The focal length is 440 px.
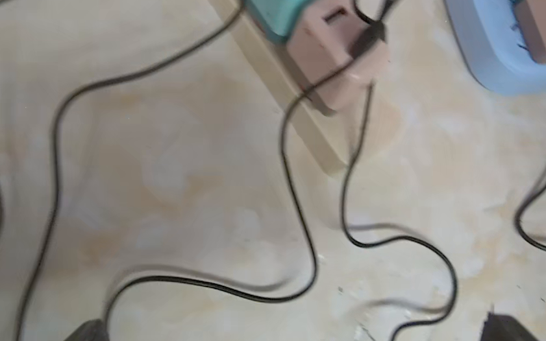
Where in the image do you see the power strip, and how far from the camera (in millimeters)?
[317, 140], 237 millimeters

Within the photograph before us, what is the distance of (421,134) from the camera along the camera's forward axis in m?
0.272

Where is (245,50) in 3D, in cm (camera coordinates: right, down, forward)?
(-1.6, -6.8, 25.5)

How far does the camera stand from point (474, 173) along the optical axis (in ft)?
0.894

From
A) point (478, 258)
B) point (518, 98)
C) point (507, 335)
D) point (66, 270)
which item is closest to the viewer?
point (507, 335)

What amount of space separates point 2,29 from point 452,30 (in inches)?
11.14

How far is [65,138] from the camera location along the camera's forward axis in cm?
23.2

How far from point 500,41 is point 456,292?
0.477 feet

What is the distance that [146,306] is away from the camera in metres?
0.224

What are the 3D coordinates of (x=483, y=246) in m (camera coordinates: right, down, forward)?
(0.126, 0.041, 0.263)

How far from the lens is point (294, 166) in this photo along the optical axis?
251 millimetres

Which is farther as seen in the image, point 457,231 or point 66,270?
point 457,231

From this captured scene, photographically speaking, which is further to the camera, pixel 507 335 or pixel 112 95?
pixel 112 95

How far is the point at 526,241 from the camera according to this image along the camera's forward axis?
267 millimetres

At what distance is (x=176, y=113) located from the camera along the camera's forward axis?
0.245m

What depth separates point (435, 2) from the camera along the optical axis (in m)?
0.297

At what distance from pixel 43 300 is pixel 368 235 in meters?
0.166

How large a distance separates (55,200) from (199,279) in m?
0.081
